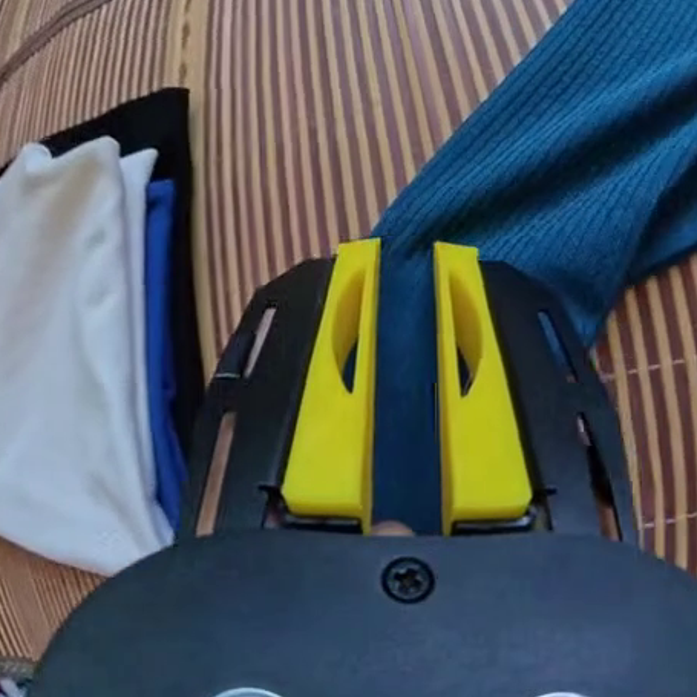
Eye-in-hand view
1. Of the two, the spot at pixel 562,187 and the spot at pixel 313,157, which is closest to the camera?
the spot at pixel 562,187
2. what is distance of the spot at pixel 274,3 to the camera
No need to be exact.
21 centimetres
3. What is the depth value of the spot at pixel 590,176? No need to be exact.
14 centimetres
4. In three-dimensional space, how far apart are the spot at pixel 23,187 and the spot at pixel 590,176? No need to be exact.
29 centimetres
